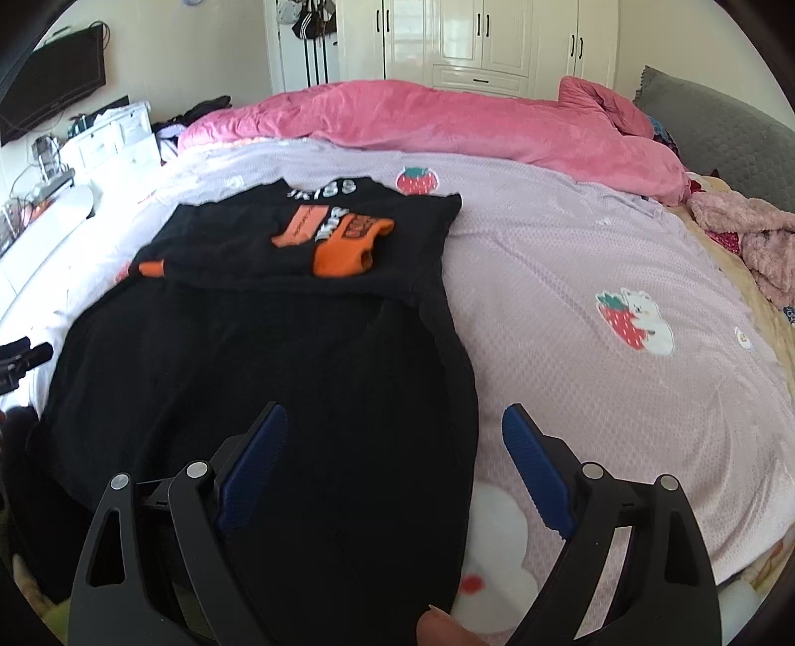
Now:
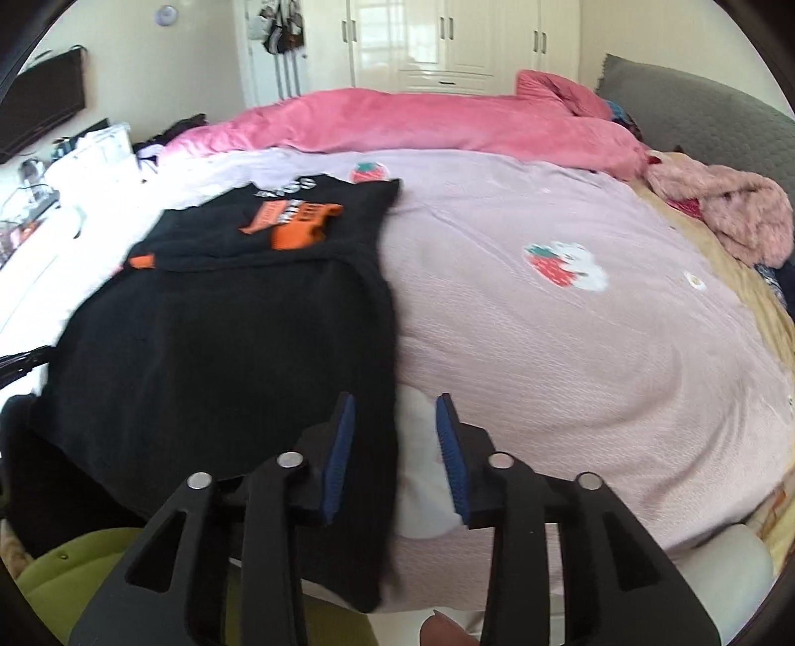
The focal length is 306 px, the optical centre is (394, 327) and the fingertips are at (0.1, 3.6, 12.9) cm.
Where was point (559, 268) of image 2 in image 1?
[631, 324]
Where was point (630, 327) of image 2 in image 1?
[693, 399]
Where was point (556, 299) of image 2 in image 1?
[631, 367]
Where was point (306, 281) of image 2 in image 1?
[356, 325]
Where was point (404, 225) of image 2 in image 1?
[469, 256]
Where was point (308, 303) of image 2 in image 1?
[359, 359]
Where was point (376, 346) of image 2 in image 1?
[453, 432]
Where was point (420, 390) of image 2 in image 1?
[506, 492]
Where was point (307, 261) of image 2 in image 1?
[355, 295]
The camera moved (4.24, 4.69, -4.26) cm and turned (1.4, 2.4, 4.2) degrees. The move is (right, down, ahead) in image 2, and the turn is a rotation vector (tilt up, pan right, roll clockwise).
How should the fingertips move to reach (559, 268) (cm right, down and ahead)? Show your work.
In image 1: (631, 324)
Lens distortion: too large to triangulate
Depth by eye ≈ 26.9 cm
Right of the camera ≈ 16.4 cm
Down from the camera ≈ -5.8 cm
Offset = (right, down, depth) − fingertips = (16.4, -5.8, 26.9) − (0.1, 3.6, 12.9) = (16.3, -9.4, 14.0) cm
Between the fingers? no
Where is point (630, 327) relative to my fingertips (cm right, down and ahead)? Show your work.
In image 1: (693, 399)
Lens distortion: too large to triangulate
Depth by eye ≈ 21.0 cm
Right of the camera ≈ 20.7 cm
Down from the camera ≈ 0.0 cm
Offset = (right, down, depth) − fingertips = (20.7, 0.0, 21.0) − (0.1, 3.6, 12.9) = (20.6, -3.6, 8.1) cm
Between the fingers? no
